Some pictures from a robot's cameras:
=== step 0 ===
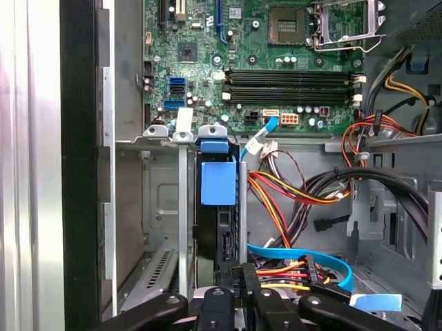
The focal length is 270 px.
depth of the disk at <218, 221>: 170 mm
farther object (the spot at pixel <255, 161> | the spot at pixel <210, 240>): The spot at pixel <255, 161>
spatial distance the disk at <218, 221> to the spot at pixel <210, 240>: 14 mm
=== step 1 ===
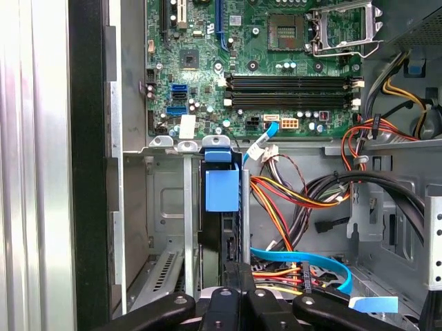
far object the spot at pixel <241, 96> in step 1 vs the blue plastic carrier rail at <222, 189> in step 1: The spot at pixel <241, 96> in step 1
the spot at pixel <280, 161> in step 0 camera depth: 315 mm
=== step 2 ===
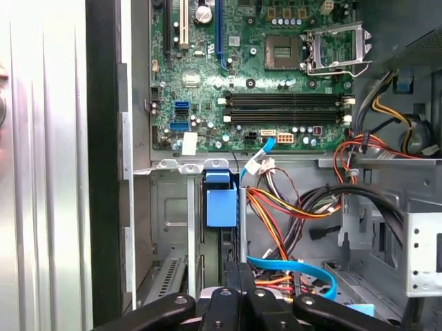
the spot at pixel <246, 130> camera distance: 329 mm
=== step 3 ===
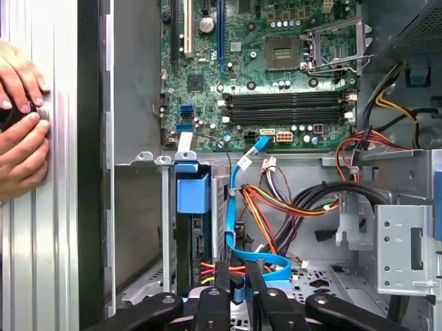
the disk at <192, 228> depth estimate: 214 mm
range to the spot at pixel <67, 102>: 405 mm
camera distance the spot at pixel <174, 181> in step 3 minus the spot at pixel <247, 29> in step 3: -119 mm
